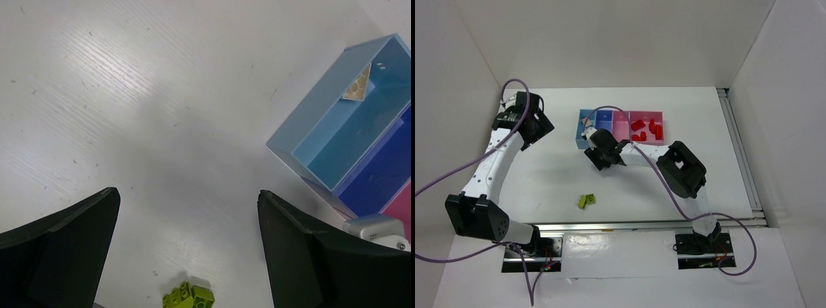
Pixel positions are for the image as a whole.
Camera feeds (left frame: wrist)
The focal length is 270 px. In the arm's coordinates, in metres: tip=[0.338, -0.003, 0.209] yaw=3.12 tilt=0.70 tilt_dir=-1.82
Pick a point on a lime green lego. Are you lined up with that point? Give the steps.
Lime green lego: at (189, 302)
Where the gripper would land if it went straight down: (163, 148)
Error right in the image ≈ 0.031 m
Error up in the image ≈ -0.210 m
Image right, in the arm's axes = (cos(yaw), sin(yaw)) = (cos(3.12), sin(3.12)) = (-1.000, 0.022)
Image up, in the arm's axes = (-sin(yaw), cos(yaw)) = (-0.022, -1.000)
Move = error right × image right + error up × image up = 0.031 × (-1.000, 0.022) + (-0.210) × (-0.022, -1.000) = (-0.026, 0.211) m
New position = tip + move = (0.338, -0.003) + (-0.026, 0.211) = (0.312, 0.208) m
Distance to move = √((-0.026)² + 0.211²) = 0.213 m
Lined up (within 0.02 m)? 0.213 ≥ 0.02, so no
